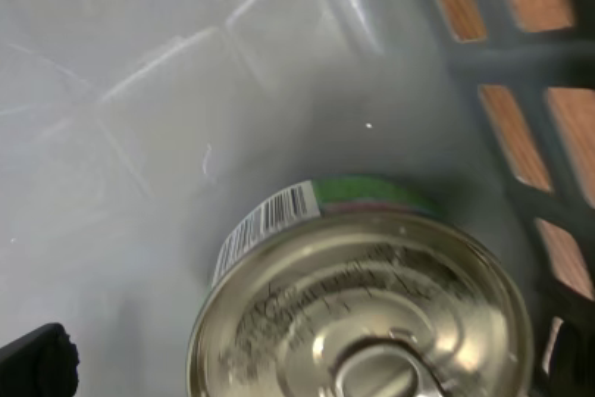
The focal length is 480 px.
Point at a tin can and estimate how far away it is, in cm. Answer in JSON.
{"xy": [360, 346], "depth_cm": 10.0}
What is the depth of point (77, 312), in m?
0.13
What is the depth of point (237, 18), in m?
0.11
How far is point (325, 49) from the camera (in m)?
0.12
